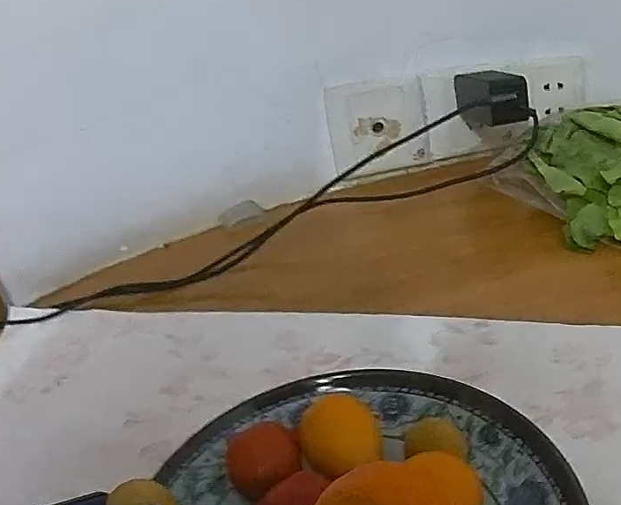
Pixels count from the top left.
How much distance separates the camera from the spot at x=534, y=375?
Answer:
24 centimetres.
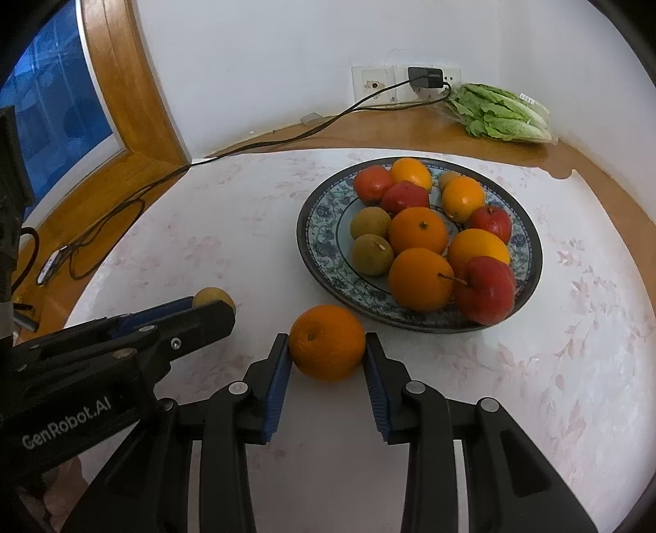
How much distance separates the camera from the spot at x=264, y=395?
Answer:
7 centimetres.
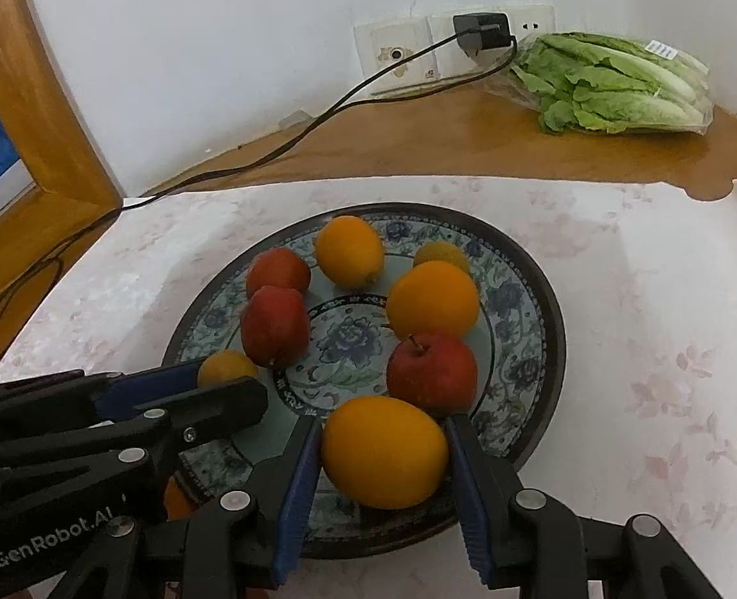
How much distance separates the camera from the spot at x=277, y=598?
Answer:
11 centimetres.
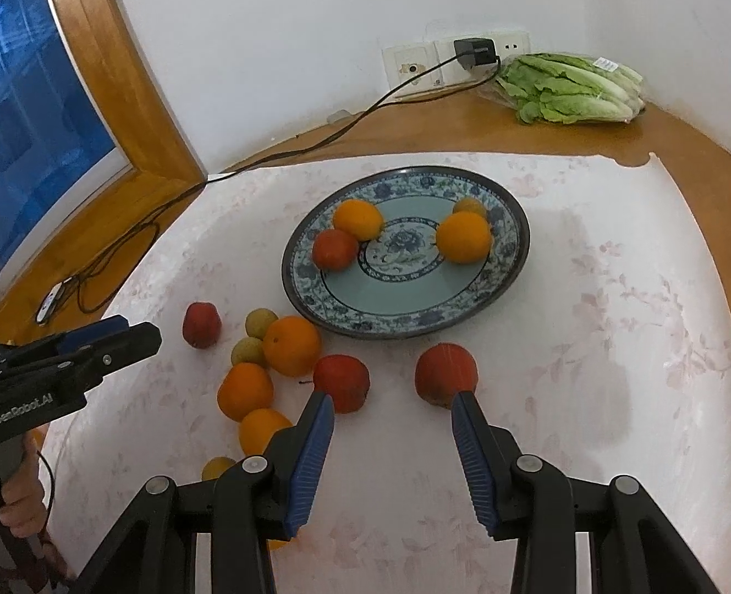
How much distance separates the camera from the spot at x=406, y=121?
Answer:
42 centimetres.
